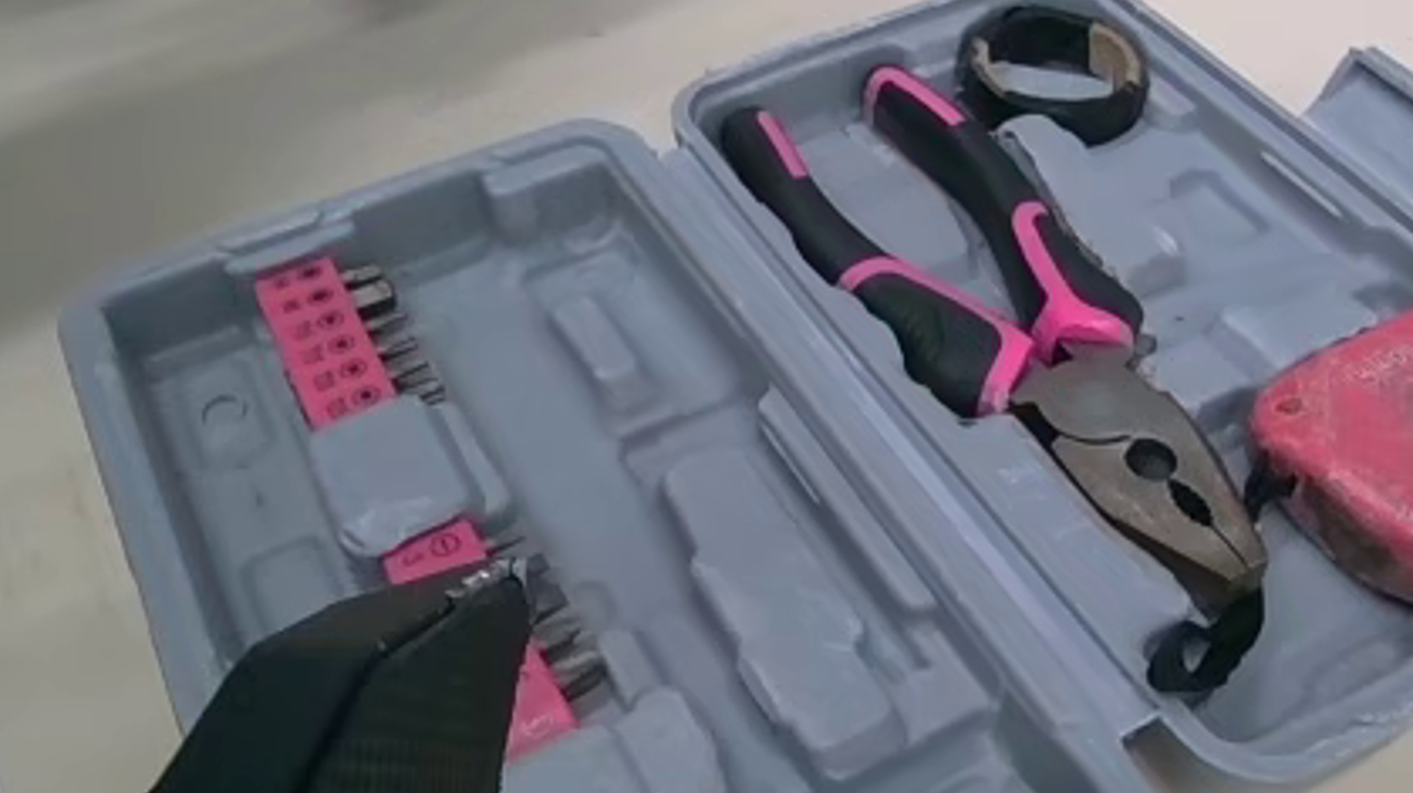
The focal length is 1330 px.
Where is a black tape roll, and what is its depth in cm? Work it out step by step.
Location: (1040, 38)
Endpoints: (963, 56), (1146, 88)
Size in pixels = √((1146 − 963)² + (88 − 56)²) = 186 px
Actual size ≈ 4.3 cm
Distance = focal length × actual size / size in pixels = 1330 × 4.3 / 186 = 30.7 cm
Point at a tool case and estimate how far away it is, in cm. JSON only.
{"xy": [844, 787], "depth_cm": 20.1}
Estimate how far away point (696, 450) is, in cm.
24.4
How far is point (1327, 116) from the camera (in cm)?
29.2
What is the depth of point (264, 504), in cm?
24.0
